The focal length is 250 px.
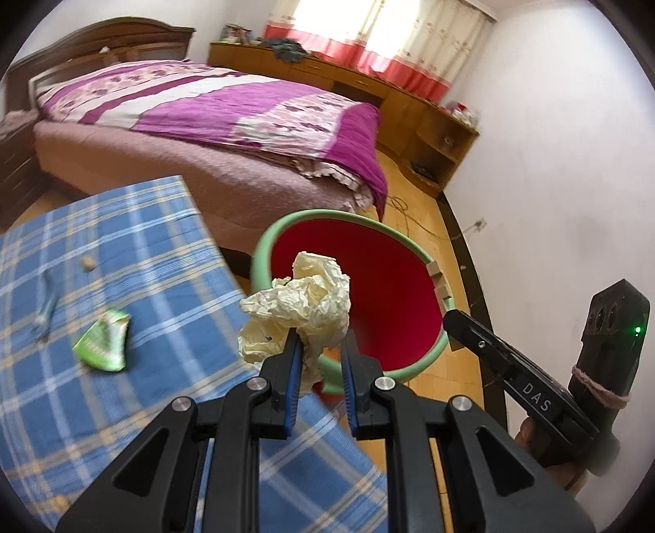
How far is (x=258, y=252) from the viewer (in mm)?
254

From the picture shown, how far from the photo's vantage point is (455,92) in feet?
7.22

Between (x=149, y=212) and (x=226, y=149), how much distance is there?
0.45m

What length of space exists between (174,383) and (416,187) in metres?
2.48

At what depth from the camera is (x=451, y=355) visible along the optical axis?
1.01m

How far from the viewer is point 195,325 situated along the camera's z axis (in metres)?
0.21

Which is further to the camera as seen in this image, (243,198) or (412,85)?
(412,85)

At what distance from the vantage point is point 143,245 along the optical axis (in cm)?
24.2

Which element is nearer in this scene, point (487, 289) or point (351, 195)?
point (351, 195)

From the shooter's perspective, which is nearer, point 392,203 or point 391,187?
point 392,203

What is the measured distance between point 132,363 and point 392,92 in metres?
3.00

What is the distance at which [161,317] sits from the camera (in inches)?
7.91

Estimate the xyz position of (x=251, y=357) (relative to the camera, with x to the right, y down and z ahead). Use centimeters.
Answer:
(-3.8, 4.5, 12.1)

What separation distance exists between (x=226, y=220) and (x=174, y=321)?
542 millimetres

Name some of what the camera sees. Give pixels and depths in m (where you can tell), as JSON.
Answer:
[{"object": "green wrapper", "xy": [104, 338]}, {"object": "small tan scrap", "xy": [88, 262]}, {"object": "bin", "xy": [262, 245], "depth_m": 0.260}, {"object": "table", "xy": [122, 410]}, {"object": "crumpled paper wad", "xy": [298, 303], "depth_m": 0.110}]

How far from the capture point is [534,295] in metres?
0.86

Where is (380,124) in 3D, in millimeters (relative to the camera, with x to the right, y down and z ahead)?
(467, -1232, 1830)

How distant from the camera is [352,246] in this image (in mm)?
390
